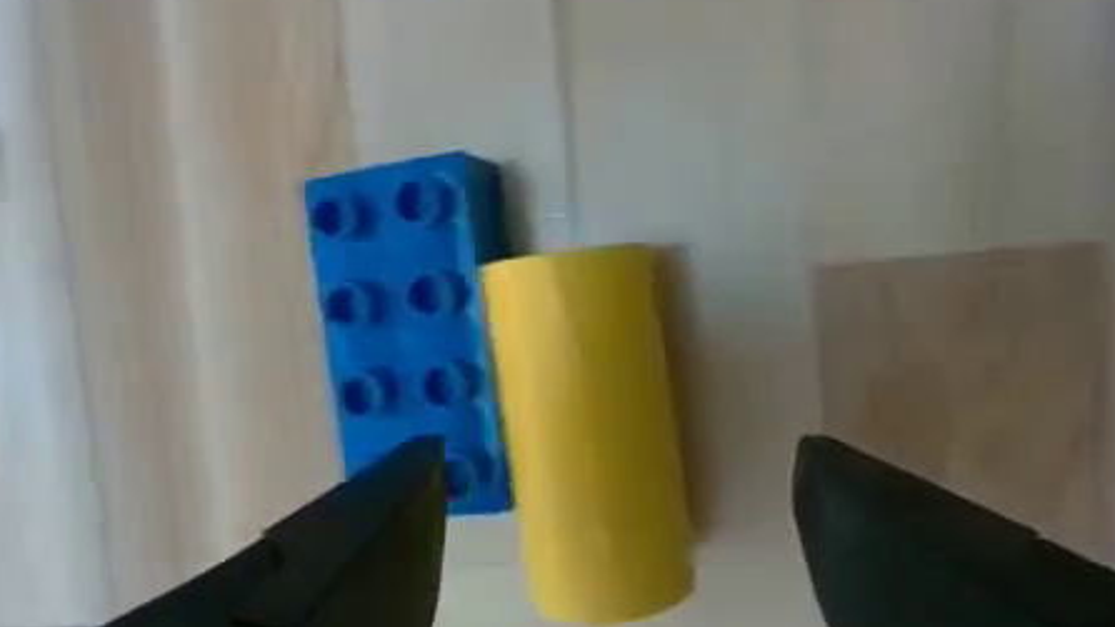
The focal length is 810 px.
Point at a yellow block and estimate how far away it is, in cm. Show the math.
Location: (571, 303)
Edges: (565, 254), (615, 623)
Size in the image = √((615 - 565)² + (623 - 254)²) = 372 px
Real size ≈ 6.0 cm
Distance = focal length × real size / size in the image = 810 × 6.0 / 372 = 13.1 cm
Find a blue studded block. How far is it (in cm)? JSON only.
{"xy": [408, 228], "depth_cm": 14.0}
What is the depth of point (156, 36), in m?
0.172
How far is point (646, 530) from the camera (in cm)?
13.1
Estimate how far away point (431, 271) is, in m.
0.139
